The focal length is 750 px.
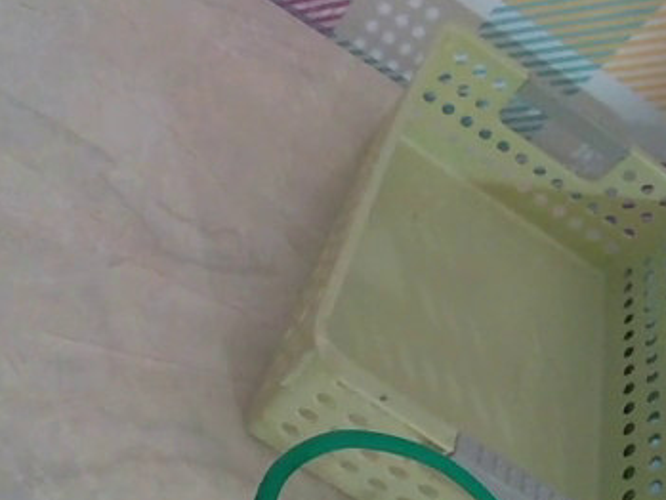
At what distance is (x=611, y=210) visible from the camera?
20.29 inches

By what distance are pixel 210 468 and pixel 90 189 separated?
148 mm

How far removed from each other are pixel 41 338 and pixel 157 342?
0.05 m

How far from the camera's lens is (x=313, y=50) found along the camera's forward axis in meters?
0.54

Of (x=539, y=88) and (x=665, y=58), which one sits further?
(x=665, y=58)

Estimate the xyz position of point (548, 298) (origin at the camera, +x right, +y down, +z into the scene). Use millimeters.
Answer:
(135, 31, 492)

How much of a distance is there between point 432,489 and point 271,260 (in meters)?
0.15

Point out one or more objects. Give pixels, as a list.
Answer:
- green cable [380,439]

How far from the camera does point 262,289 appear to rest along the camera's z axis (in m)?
0.38

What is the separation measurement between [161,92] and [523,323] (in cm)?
25.4

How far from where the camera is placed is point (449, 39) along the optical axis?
469mm

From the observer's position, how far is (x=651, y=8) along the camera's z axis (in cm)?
53.1

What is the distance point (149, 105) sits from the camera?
41.5cm

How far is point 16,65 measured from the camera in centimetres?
38.0

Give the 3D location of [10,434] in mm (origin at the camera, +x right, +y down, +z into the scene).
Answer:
(-121, 69, 267)

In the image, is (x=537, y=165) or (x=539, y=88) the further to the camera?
(x=537, y=165)

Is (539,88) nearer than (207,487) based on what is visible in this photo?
No

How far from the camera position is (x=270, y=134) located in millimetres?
454
